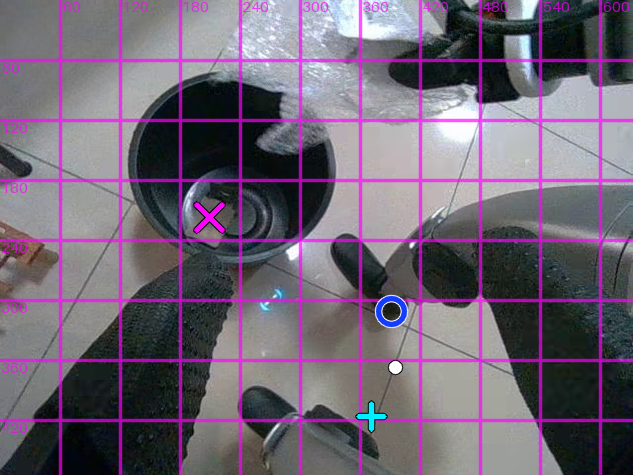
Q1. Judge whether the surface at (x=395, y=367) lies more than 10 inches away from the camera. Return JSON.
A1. {"result": true}

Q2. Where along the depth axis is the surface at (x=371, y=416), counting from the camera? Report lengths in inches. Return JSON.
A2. {"result_in": 27.0}

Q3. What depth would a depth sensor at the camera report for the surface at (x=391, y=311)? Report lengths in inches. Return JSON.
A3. {"result_in": 27.7}

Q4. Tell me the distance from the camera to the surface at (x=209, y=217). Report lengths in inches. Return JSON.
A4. {"result_in": 26.8}

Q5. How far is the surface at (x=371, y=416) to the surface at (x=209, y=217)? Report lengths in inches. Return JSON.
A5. {"result_in": 17.3}

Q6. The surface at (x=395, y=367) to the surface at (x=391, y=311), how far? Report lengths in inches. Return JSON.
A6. {"result_in": 4.0}

